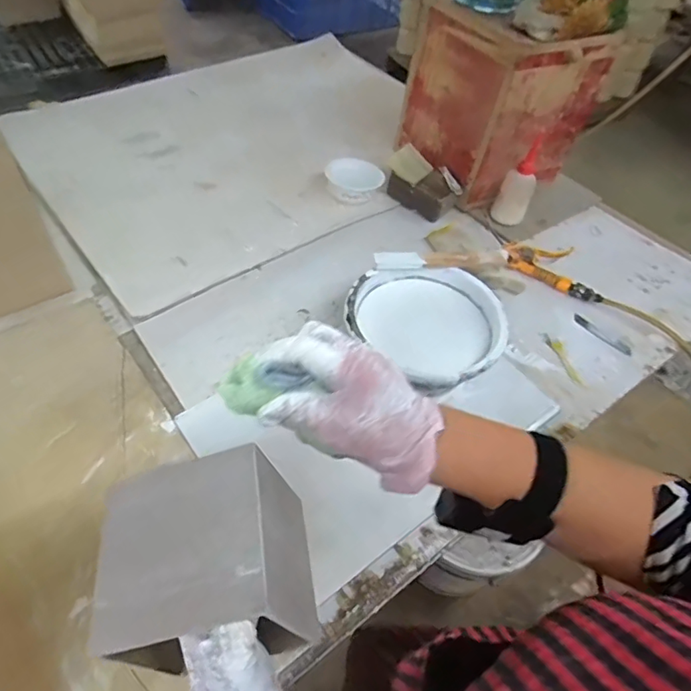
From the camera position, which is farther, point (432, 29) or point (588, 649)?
point (432, 29)

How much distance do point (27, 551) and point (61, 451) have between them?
12.4 centimetres

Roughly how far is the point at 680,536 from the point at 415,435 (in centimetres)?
16.8

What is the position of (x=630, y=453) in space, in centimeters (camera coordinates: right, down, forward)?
(75.2, 28.4, 140.6)

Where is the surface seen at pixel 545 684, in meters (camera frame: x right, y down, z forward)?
(0.095, 0.161, 0.252)

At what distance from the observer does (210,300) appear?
80.9 centimetres

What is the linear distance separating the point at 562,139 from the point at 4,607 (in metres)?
1.146

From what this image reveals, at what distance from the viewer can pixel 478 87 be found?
88.6 centimetres

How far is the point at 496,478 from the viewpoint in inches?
13.70

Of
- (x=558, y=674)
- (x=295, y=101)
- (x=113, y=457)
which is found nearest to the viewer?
(x=558, y=674)

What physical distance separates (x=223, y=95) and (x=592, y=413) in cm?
105.9

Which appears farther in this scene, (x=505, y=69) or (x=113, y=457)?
(x=505, y=69)

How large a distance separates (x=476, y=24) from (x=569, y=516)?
2.666 feet

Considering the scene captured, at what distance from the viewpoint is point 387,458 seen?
13.05 inches

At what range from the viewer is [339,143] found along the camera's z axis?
3.790ft

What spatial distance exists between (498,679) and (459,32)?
931mm

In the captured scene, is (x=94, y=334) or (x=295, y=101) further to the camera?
(x=295, y=101)

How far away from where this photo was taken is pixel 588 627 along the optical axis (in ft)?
0.900

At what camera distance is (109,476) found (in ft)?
2.056

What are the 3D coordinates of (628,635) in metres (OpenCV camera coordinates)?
(0.135, 0.139, 0.256)

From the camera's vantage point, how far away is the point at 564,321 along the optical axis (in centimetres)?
86.6

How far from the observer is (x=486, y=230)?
0.975 meters

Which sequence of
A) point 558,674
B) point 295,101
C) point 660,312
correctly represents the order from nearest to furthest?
point 558,674
point 660,312
point 295,101
